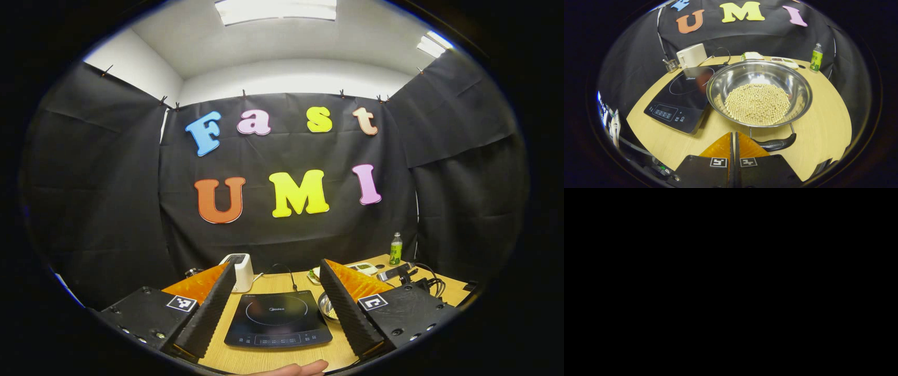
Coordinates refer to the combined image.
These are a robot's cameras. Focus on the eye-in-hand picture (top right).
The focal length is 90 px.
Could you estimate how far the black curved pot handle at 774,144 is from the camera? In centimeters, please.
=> 10.9
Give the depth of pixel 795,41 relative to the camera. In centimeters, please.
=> 49.9
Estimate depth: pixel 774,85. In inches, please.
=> 10.7
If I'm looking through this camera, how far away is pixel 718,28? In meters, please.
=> 0.595
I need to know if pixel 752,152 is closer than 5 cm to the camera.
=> no
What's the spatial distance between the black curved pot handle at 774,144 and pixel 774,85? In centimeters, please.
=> 21.6
